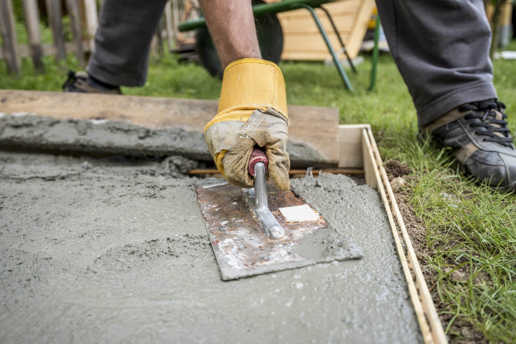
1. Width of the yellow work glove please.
Approx. 0.121 m.
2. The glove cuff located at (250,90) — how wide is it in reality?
Approx. 0.124 m.
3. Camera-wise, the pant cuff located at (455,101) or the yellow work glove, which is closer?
The yellow work glove.
